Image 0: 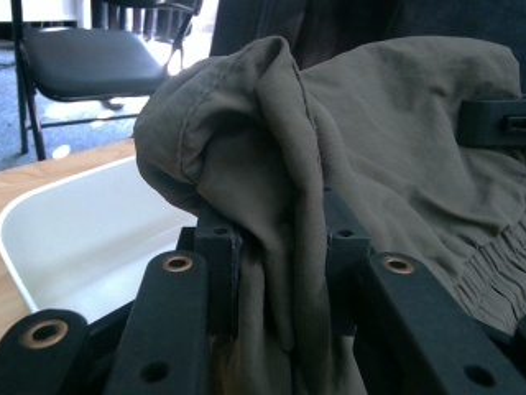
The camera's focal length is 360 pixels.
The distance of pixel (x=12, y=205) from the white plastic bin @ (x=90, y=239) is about 78 millimetres.
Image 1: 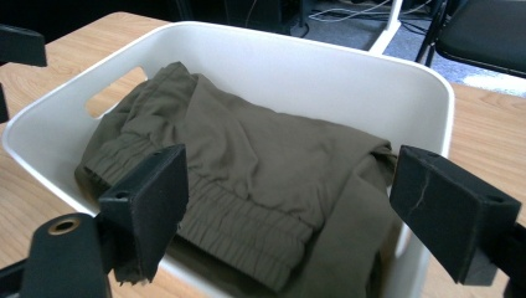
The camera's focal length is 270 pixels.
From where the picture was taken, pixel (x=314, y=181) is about 207 millimetres away.
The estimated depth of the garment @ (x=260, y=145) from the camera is 255 millimetres.
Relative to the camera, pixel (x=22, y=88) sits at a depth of 406 millimetres.
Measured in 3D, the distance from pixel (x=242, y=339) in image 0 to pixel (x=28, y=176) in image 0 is 366 millimetres.
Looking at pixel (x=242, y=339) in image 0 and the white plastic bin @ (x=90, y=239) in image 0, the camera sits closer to pixel (x=242, y=339) in image 0.
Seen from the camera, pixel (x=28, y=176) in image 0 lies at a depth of 351 millimetres.
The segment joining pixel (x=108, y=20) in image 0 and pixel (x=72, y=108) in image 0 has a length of 541 millimetres.
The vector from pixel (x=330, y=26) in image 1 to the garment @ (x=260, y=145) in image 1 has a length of 1757 millimetres.
